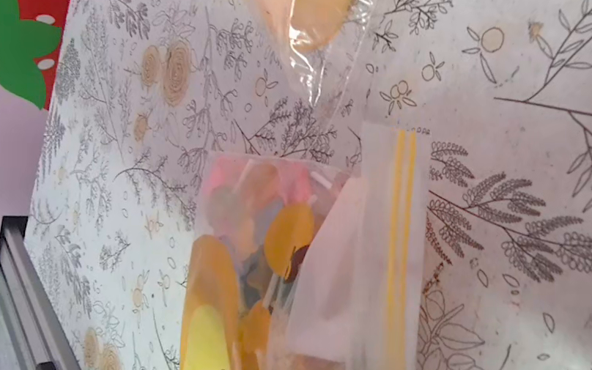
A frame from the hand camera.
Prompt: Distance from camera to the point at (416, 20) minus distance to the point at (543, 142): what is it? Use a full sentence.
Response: From the camera, the point at (416, 20) is more distant than the point at (543, 142) by 4cm.

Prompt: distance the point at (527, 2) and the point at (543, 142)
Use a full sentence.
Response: The distance of the point at (527, 2) from the point at (543, 142) is about 4cm.

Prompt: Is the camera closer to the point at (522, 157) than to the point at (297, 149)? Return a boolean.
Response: True

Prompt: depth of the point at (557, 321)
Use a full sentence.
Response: The point at (557, 321) appears at a camera distance of 13cm.

